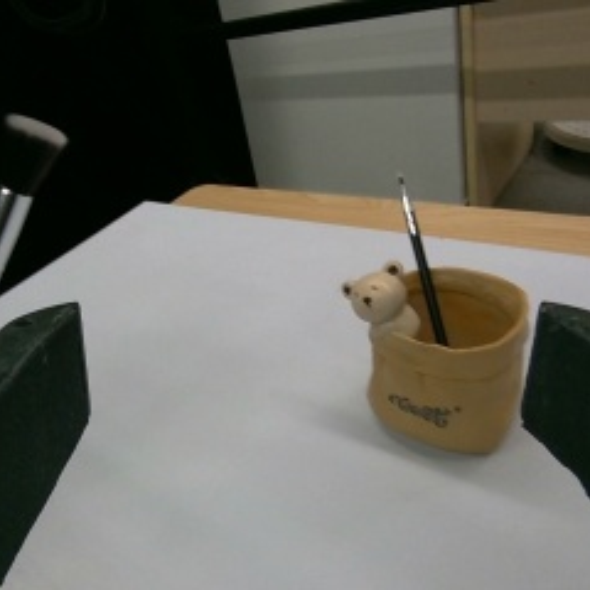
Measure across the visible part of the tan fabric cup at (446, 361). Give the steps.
Actual span: about 9.7 cm
Opposite edges: (436, 446), (459, 268)
Span in pixels = sqrt((459 - 436)^2 + (446 - 268)^2) = 179 px
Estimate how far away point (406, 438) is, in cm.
30.3
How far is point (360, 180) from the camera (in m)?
1.72
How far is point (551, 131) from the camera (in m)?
1.78
